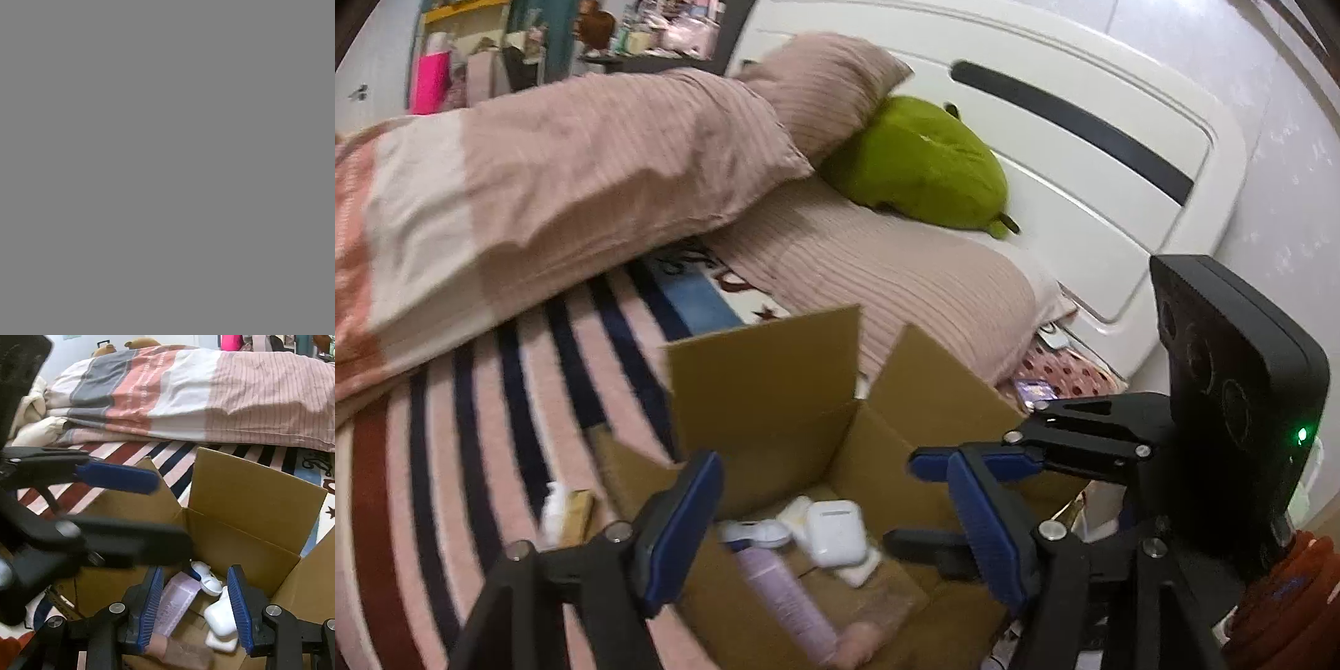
How much farther off is the folded duvet at <210, 395> than the white earbud case at <220, 614>? Use a full sentence.
Answer:
Depth-wise, the folded duvet at <210, 395> exceeds the white earbud case at <220, 614> by 25.7 centimetres.
Would you say the lilac tube at <174, 606> or the spot at pixel <306, 639> is farther from the camera? Use a full sentence.
Answer:
Out of the lilac tube at <174, 606> and the spot at pixel <306, 639>, the one further from the camera is the lilac tube at <174, 606>.
Answer this for the image: the spot at pixel <144, 375> closer to the camera than the open cardboard box at <257, 491>? Yes or no?
Answer:
no
What distance is there between the pink block at <189, 653> and the lilac tube at <174, 606>? Use a full sentence.
Answer:
Measured in 3D, the distance from the pink block at <189, 653> to the lilac tube at <174, 606> is 6.6 centimetres.
Find the real distance, not the image one, between the open cardboard box at <257, 491> and the spot at pixel <75, 626>. Use a full sentence.
Answer:
The actual distance between the open cardboard box at <257, 491> and the spot at pixel <75, 626> is close to 16.9 centimetres.
i need the depth for the pink block at <189, 653>
Use a full sentence.
Answer:
The pink block at <189, 653> appears at a camera distance of 15.4 centimetres.
